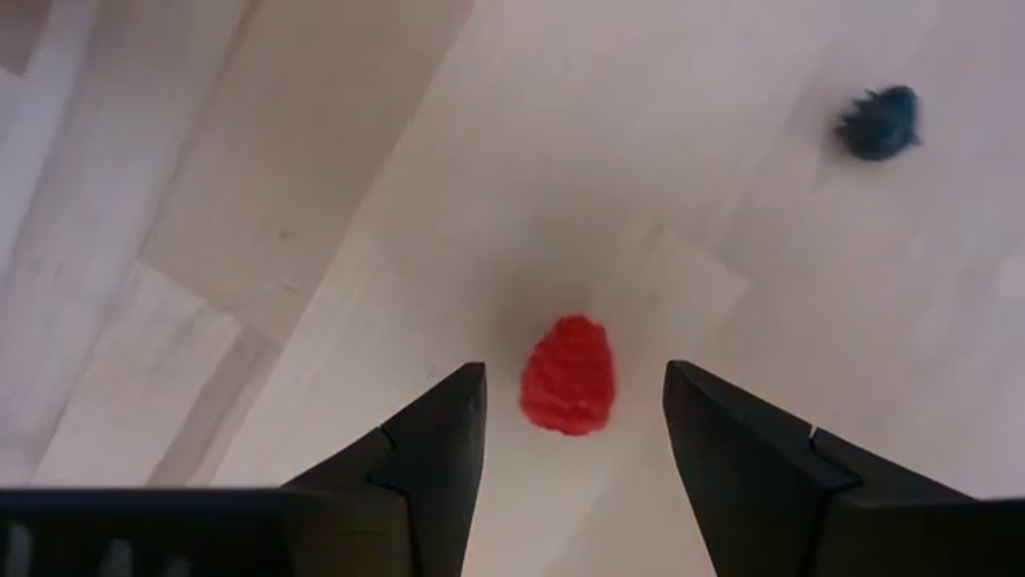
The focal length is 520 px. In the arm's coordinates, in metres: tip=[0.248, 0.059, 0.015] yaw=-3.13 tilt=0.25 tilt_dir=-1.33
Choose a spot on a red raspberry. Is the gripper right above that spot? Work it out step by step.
Red raspberry: at (570, 374)
Going straight down, the gripper lands at: (563, 370)
Offset right in the picture: about 0.001 m
Offset up in the picture: about -0.001 m
Picture right, in the arm's axes = (cos(yaw), sin(yaw)) = (cos(-3.13), sin(-3.13)) = (-1.000, -0.012)
Picture up, in the arm's axes = (-sin(yaw), cos(yaw)) = (0.012, -1.000)
Move = offset right * picture right + offset up * picture up = 0.001 * (-1.000, -0.012) + (-0.001) * (0.012, -1.000) = (-0.001, 0.001) m
Target = tip + move = (0.248, 0.059) + (-0.001, 0.001) = (0.247, 0.060) m
Distance to move = sqrt((-0.001)^2 + 0.001^2) = 0.001 m
Lined up (within 0.02 m)? 0.001 < 0.02, so yes
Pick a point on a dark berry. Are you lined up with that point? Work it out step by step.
Dark berry: at (880, 122)
Going straight down, the gripper lands at: (563, 370)
Offset right in the picture: about 0.072 m
Offset up in the picture: about 0.056 m
Picture right, in the arm's axes = (cos(yaw), sin(yaw)) = (cos(-3.13), sin(-3.13)) = (-1.000, -0.012)
Picture up, in the arm's axes = (-sin(yaw), cos(yaw)) = (0.012, -1.000)
Move = offset right * picture right + offset up * picture up = 0.072 * (-1.000, -0.012) + 0.056 * (0.012, -1.000) = (-0.071, -0.057) m
Target = tip + move = (0.248, 0.059) + (-0.071, -0.057) = (0.177, 0.002) m
Distance to move = sqrt((-0.071)^2 + (-0.057)^2) = 0.091 m
Lined up (within 0.02 m)? 0.091 >= 0.02, so no
